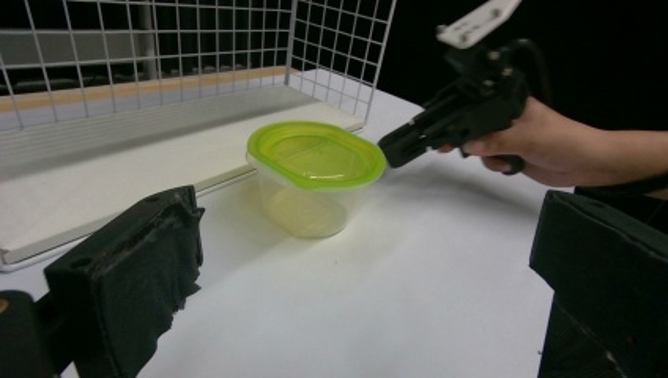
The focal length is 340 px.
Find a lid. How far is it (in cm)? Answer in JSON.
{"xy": [314, 153], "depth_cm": 27.9}
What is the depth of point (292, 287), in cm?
23.0
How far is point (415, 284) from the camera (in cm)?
25.3
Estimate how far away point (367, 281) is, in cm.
24.7
